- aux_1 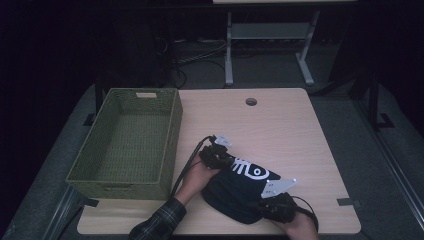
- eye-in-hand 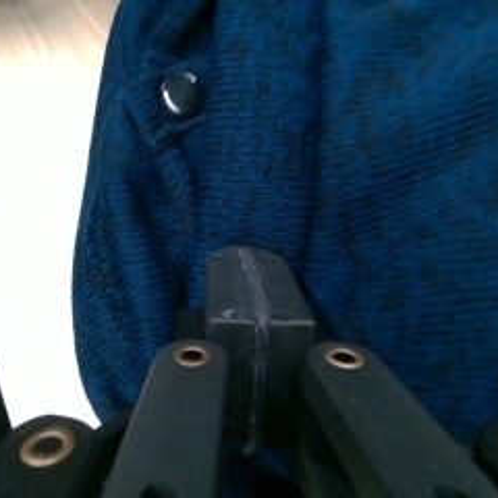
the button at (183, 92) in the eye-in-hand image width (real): 12 mm.
